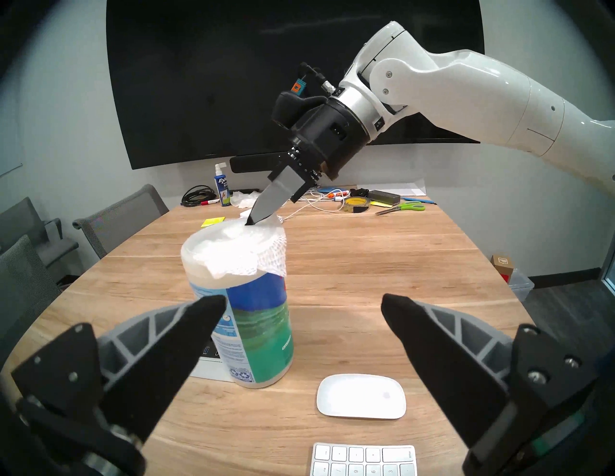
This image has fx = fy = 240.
So is point [182, 436] further from the camera than 20 inches, would you say?
Nope
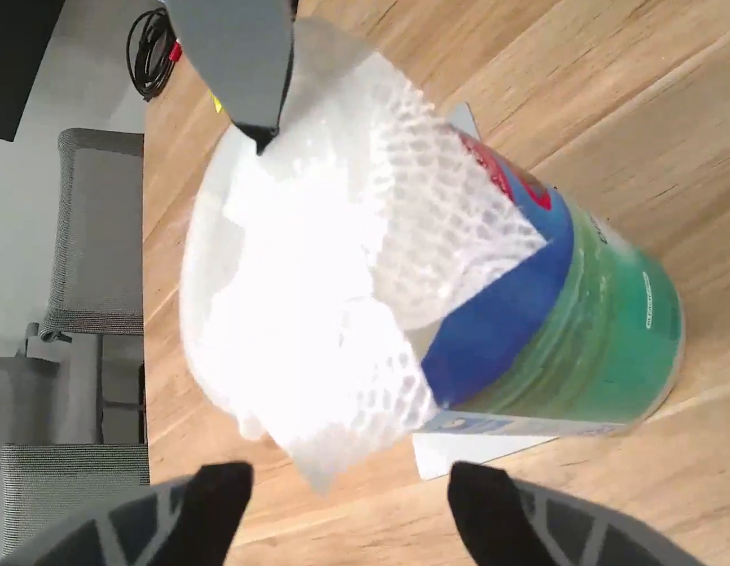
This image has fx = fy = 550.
So is point [165, 346] further from the camera than 20 inches, would you say?
Yep
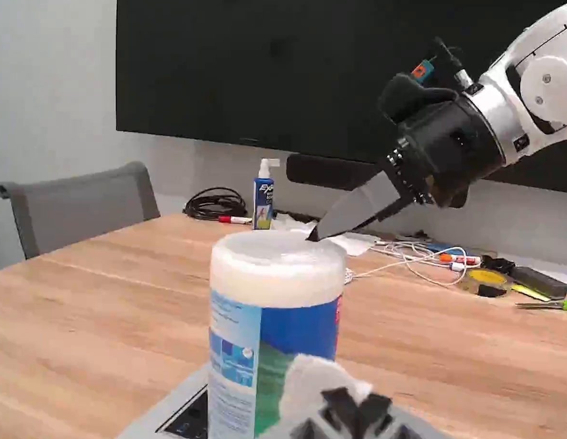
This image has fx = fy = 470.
So is point [404, 327] further from the camera than 21 inches, would you say?
Yep
